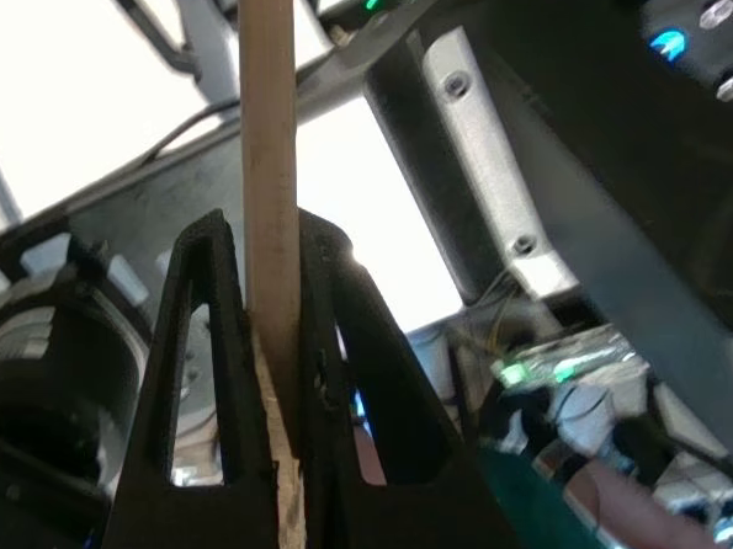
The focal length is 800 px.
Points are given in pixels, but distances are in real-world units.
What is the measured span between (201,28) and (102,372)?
378 mm

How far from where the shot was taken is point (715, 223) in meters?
0.202

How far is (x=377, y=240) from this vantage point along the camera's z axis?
0.401m

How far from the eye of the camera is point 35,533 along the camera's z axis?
31.4 centimetres

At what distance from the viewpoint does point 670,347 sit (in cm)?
24.2

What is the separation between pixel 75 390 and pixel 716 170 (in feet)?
0.891

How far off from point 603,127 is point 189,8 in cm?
46.6

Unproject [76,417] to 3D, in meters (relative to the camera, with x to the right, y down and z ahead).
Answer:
(-0.132, 0.066, 0.349)

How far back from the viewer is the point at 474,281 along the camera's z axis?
0.420m

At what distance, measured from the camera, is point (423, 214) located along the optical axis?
39.7 cm

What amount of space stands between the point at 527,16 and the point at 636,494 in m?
1.272

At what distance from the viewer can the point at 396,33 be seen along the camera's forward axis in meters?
0.363

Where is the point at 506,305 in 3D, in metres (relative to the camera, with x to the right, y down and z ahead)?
(0.070, 0.016, 0.439)

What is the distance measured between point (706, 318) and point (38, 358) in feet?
0.935

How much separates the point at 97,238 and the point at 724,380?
0.988 feet

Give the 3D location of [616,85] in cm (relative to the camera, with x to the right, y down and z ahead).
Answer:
(7.4, -5.7, 26.4)

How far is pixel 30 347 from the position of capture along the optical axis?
14.48 inches

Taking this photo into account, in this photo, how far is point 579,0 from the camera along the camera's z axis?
319 mm
